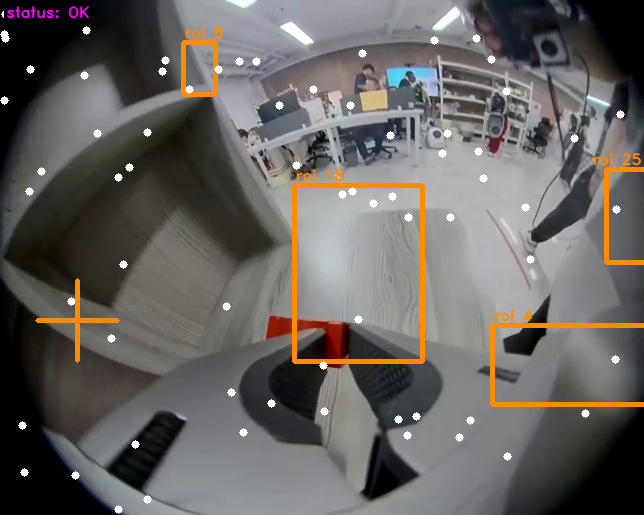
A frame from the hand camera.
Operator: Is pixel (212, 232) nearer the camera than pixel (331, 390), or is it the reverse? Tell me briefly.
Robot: Pixel (331, 390), it seems.
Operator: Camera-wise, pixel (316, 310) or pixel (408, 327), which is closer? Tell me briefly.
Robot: It looks like pixel (408, 327) is nearer.
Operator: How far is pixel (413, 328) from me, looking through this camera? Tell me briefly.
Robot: It's roughly 6.5 inches from the lens.
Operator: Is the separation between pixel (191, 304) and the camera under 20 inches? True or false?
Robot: True
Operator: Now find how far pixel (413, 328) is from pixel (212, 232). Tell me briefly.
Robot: They're about 14.1 inches apart.
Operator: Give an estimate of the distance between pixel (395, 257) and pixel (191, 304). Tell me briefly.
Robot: I get 13.9 inches.
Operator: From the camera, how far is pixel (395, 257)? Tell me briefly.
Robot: The depth is 9.2 inches.
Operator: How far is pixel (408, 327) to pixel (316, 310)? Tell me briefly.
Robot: 4.9 inches
